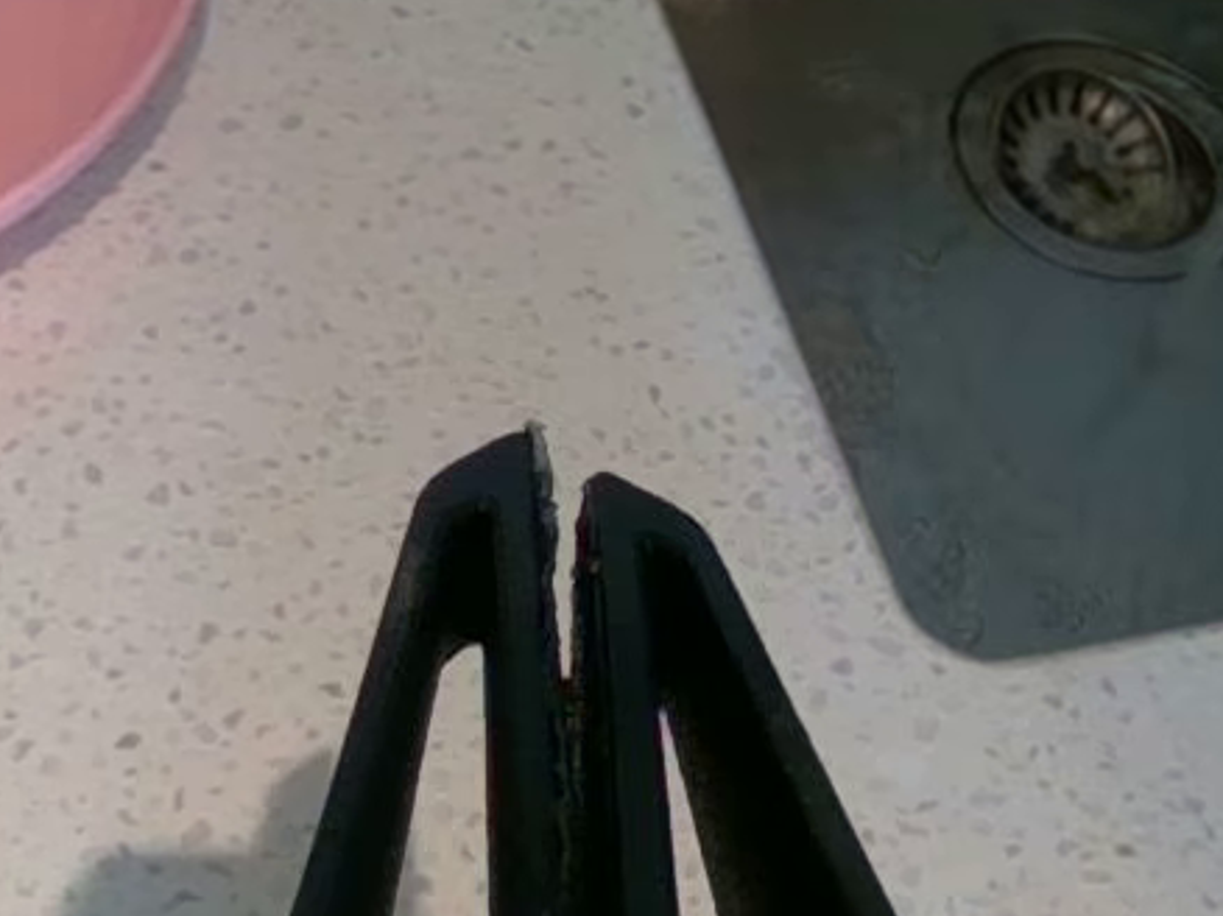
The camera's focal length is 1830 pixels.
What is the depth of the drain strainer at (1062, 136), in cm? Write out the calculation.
Physical size ≈ 9.9 cm
Opposite edges: (967, 88), (1208, 212)
Apparent size = √((1208 - 967)² + (212 - 88)²) = 271 px
Distance = focal length · physical size / apparent size = 1830 · 9.9 / 271 = 66.9 cm
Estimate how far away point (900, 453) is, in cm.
59.8
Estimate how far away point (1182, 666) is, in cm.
31.3
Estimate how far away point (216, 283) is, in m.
0.343
